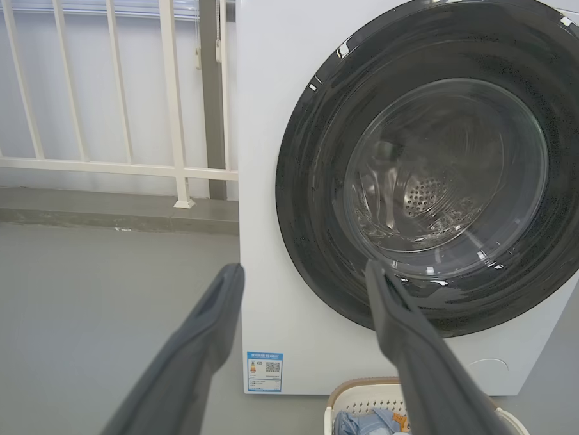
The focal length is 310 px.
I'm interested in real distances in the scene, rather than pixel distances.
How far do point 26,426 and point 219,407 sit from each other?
32.9 cm

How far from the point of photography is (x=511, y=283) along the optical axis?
45.2 cm

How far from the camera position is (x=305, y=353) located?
55.9cm

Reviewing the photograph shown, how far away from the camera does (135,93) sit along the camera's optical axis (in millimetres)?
1130

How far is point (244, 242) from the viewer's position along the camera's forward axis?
0.470m

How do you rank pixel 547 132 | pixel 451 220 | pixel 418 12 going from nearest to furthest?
1. pixel 418 12
2. pixel 547 132
3. pixel 451 220

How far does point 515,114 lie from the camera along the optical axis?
38.2 cm

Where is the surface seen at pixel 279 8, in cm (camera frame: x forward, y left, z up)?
(34.6, 1.2, 22.9)

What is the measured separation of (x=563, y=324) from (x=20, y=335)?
1.391 meters

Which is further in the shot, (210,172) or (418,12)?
(210,172)

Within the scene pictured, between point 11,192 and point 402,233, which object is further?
point 11,192

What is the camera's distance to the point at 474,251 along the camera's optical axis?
1.607 ft

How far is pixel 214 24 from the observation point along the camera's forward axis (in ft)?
3.148

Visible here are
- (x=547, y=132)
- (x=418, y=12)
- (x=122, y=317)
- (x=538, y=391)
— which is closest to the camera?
(x=418, y=12)

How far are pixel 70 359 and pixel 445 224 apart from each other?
2.629 ft

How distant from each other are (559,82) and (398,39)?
0.651ft

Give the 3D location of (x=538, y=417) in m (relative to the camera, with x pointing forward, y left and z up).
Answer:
(0.587, -0.493, -0.399)

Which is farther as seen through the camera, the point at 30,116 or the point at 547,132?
the point at 30,116

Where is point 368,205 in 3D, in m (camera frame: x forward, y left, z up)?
(0.471, -0.117, 0.017)

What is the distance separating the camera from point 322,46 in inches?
14.26

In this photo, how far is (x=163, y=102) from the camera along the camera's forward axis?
3.738 ft

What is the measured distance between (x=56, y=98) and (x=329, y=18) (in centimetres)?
117.9

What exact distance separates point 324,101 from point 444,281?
0.327m
